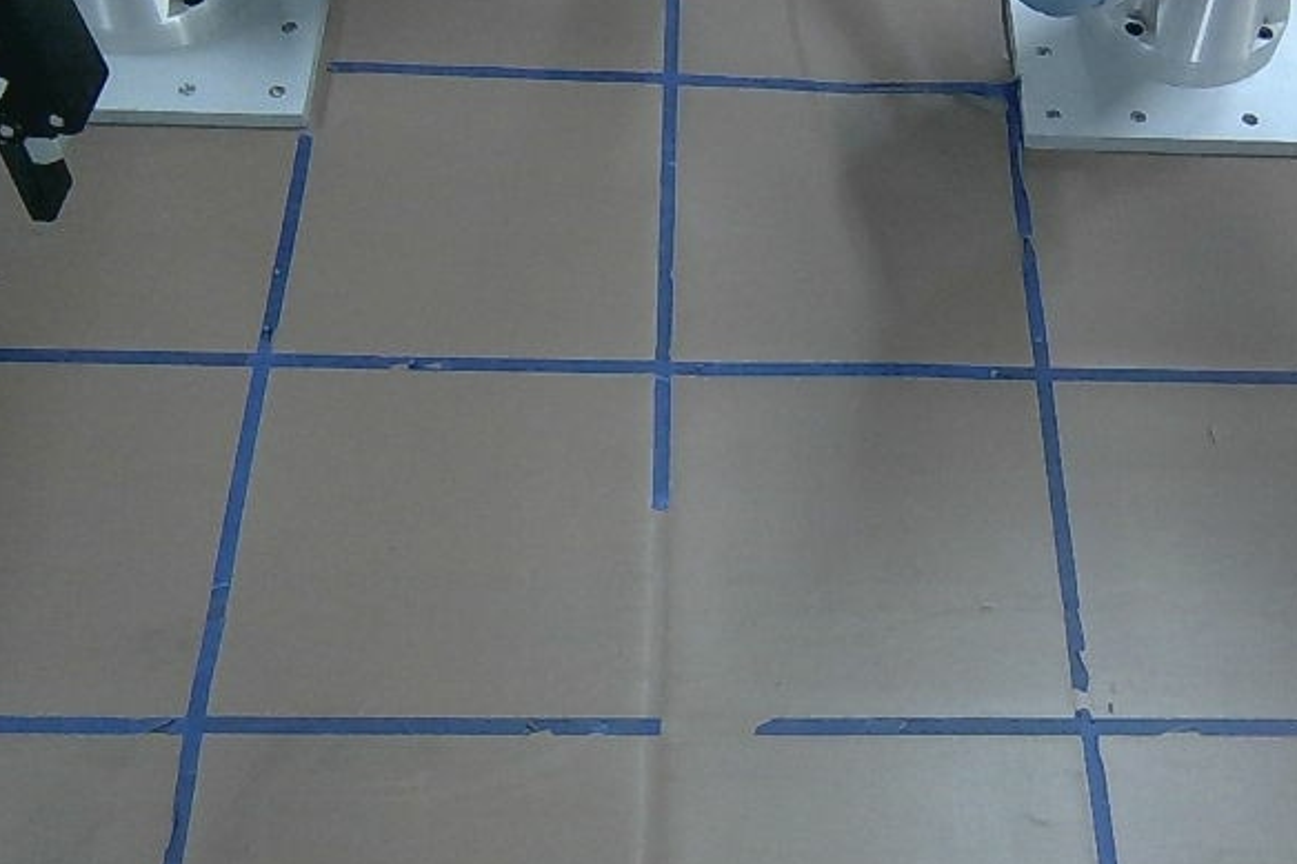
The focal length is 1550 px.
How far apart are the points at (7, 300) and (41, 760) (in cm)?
31.7
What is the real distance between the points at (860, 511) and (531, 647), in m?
0.209
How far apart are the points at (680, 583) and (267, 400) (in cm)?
28.1
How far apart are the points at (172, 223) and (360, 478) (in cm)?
23.6
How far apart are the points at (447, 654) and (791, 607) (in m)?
0.197
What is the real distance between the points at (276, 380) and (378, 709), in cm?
23.1
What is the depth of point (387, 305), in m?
0.987
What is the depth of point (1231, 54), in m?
1.085
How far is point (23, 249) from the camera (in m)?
0.990
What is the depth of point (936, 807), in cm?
83.6
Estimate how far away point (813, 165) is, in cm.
105.2
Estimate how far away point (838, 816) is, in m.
0.830
